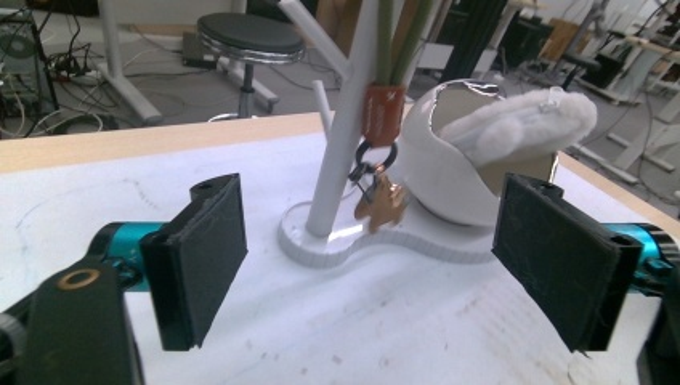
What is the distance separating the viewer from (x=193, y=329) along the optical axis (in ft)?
0.241

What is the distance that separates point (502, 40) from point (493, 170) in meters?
3.670

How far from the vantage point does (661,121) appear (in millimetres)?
2173

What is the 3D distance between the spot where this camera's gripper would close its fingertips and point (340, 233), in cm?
15.9

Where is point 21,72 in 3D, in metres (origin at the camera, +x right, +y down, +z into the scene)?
(-1.106, -0.416, 1.202)

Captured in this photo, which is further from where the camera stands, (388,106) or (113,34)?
(113,34)

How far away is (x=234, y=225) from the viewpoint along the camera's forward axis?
95 millimetres

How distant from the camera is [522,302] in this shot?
280mm

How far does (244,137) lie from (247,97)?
0.885 m

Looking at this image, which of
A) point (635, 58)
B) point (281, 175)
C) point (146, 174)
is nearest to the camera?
point (146, 174)

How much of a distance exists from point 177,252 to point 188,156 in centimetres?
27.3

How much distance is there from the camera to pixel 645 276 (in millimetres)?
72

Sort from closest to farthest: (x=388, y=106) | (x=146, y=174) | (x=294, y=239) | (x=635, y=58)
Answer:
(x=388, y=106) < (x=294, y=239) < (x=146, y=174) < (x=635, y=58)

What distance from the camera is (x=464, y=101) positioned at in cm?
29.5

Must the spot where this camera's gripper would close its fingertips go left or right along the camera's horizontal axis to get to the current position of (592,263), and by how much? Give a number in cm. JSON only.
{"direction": "right", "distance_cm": 4.2}

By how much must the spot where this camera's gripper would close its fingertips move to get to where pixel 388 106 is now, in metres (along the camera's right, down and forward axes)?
(0.017, -0.054, 0.073)

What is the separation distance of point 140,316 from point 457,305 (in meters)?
0.212

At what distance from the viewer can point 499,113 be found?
0.781ft

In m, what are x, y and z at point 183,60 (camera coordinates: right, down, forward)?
(-0.880, -0.745, 1.946)

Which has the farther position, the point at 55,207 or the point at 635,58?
the point at 635,58

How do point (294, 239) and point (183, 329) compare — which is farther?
point (294, 239)

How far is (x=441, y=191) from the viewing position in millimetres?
276

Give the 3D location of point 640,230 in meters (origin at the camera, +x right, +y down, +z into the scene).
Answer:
(0.070, 0.009, 0.081)

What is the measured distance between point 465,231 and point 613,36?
4.304 m

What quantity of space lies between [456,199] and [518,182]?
181 millimetres

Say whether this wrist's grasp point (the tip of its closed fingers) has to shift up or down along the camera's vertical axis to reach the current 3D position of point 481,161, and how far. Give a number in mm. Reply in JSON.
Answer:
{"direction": "up", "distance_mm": 30}

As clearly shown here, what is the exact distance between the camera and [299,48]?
103.4cm
